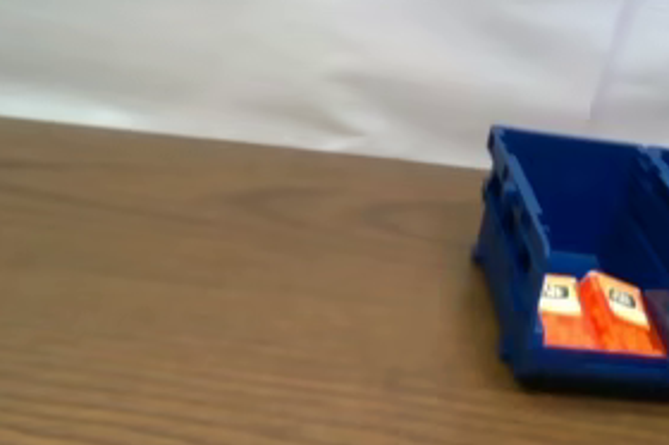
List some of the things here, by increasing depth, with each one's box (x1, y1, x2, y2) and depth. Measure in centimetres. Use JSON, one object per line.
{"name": "orange box", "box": [538, 273, 602, 349], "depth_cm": 40.3}
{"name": "orange box", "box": [578, 270, 664, 356], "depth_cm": 41.1}

